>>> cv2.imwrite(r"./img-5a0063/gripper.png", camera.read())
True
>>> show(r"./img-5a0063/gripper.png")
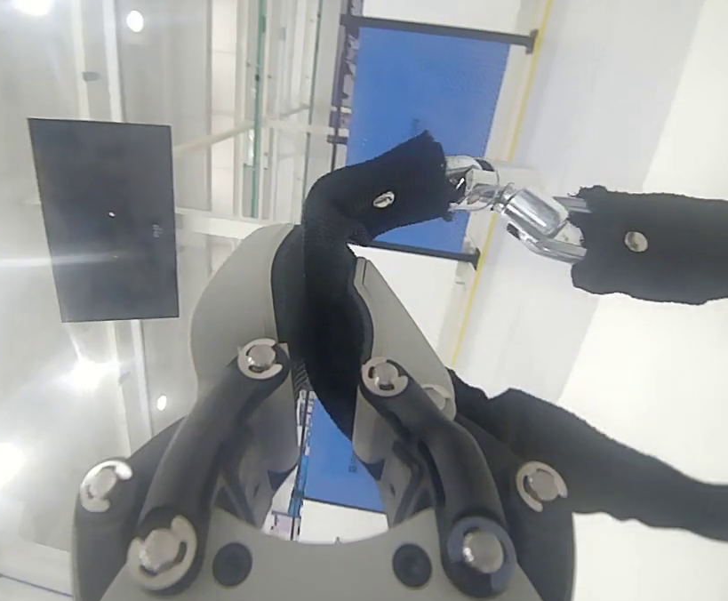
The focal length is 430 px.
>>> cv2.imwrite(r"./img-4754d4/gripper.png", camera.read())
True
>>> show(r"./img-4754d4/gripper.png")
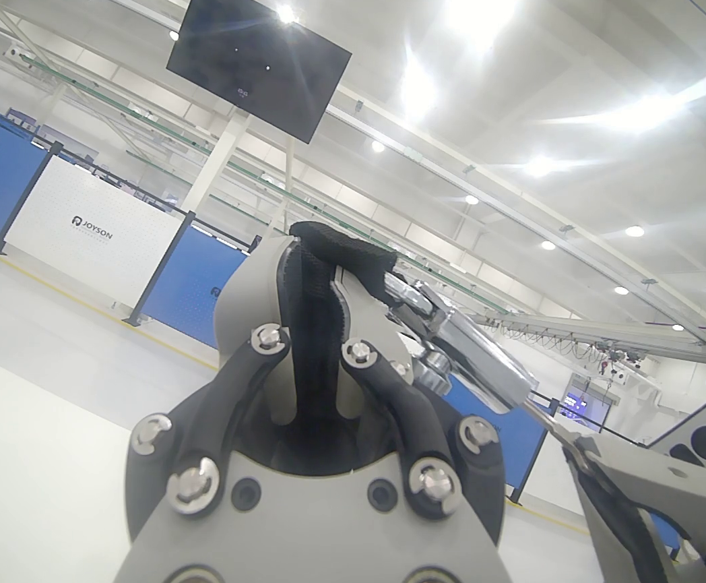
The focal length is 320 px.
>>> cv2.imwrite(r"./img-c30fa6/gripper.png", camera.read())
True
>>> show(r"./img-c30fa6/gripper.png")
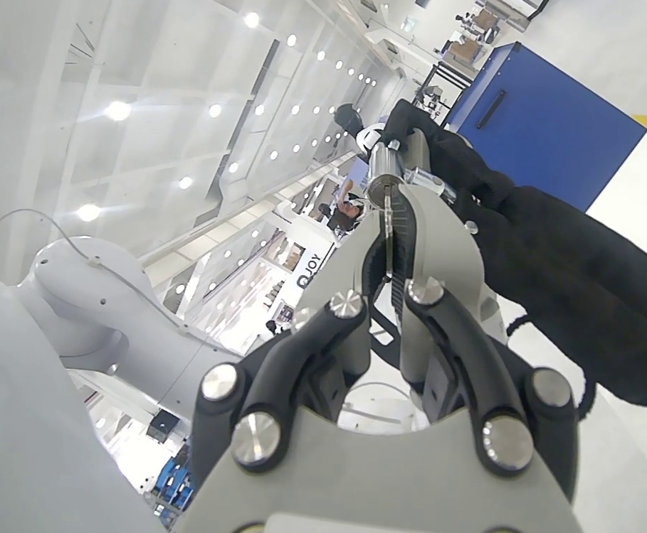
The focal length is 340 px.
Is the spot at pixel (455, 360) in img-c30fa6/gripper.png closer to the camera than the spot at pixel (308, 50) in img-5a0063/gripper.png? yes
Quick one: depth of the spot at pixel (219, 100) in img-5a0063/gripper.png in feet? 17 feet
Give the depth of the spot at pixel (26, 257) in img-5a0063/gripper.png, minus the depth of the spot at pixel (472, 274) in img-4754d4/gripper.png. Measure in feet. -9 feet
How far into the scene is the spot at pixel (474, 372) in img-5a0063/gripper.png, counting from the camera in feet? 10 feet
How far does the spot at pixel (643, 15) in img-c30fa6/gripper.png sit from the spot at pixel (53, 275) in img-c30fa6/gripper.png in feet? 11 feet
